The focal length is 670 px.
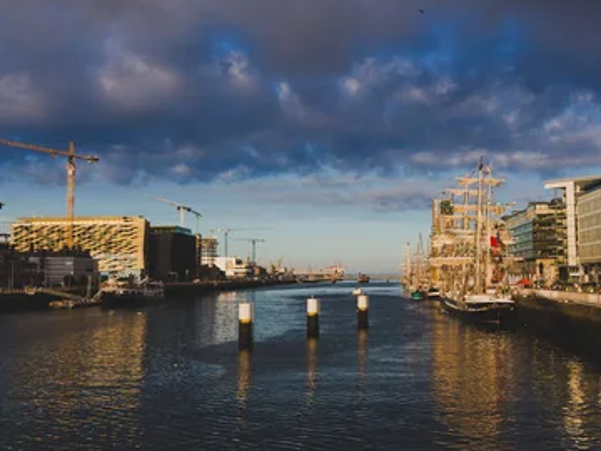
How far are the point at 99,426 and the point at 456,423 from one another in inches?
739

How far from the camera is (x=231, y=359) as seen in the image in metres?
61.9

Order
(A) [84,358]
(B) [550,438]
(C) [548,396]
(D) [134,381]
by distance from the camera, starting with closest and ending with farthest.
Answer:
(B) [550,438] → (C) [548,396] → (D) [134,381] → (A) [84,358]

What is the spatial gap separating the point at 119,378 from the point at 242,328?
59.7 ft

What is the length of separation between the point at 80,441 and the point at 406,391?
21189 mm

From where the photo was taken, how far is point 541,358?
60976mm

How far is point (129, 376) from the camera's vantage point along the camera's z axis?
53067mm

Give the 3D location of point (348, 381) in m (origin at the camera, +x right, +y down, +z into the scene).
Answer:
(3.48, 11.37, 48.23)

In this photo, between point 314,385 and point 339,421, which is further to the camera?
point 314,385

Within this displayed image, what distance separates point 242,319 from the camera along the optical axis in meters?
69.0

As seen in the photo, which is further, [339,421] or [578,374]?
[578,374]

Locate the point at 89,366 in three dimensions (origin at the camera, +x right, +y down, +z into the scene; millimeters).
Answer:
(-18389, 12362, 59214)

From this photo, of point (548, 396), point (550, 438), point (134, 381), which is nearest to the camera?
point (550, 438)

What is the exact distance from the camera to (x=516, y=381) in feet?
157

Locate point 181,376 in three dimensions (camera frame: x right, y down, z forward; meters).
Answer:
(-9.25, 11.80, 52.41)

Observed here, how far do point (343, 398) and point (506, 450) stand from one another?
14.4m

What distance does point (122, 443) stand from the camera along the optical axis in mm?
31903

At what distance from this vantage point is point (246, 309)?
68970 mm

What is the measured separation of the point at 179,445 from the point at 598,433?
20315 millimetres

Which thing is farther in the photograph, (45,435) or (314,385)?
(314,385)

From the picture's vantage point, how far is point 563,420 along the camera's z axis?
115ft

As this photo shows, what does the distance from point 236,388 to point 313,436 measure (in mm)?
14736

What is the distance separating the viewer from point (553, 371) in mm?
52550
